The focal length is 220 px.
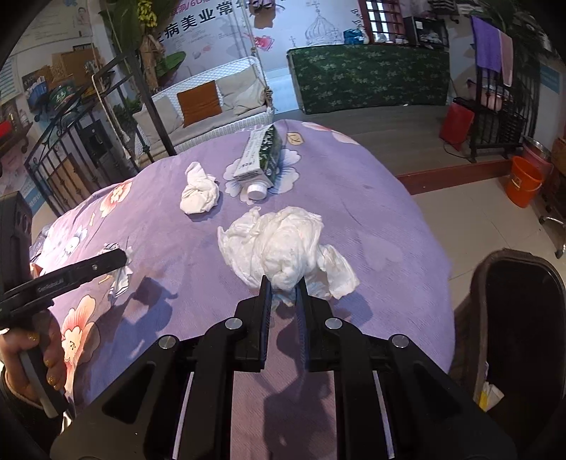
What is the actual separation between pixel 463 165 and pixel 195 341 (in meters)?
1.55

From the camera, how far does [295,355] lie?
14.0cm

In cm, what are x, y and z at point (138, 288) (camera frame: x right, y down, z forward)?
(-19.0, 7.6, 23.0)

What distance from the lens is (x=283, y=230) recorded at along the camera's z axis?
0.411ft

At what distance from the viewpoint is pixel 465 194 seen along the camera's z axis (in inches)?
39.43

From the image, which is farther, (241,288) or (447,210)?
(447,210)

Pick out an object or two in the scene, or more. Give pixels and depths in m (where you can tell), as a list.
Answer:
- smaller white tissue wad [199,189]: 0.334 m
- dark bin [520,318]
- round table [382,219]: 0.201 m
- red bin [456,121]: 1.025 m
- orange bucket [524,180]

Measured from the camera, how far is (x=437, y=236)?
0.88 m

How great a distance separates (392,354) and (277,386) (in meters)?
0.10

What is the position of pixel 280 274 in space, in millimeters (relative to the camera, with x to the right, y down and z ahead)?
(-2, 24, 114)

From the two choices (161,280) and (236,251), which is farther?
(161,280)

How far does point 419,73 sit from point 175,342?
2781 millimetres

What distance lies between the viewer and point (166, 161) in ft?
1.58

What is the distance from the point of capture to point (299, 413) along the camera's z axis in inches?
4.23

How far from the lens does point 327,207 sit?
0.791ft

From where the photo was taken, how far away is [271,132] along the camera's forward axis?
13.12 inches

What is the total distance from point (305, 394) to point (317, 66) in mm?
2317

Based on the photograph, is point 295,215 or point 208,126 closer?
point 295,215
